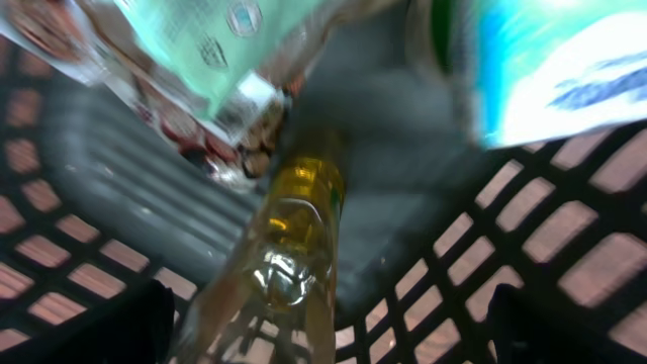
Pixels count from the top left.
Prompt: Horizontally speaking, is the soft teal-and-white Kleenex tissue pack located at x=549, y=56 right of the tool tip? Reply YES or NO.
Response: YES.

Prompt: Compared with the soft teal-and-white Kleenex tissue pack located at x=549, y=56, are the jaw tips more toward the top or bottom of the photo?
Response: Bottom.

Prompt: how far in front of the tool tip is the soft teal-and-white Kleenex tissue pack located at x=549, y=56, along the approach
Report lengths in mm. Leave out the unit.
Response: 5

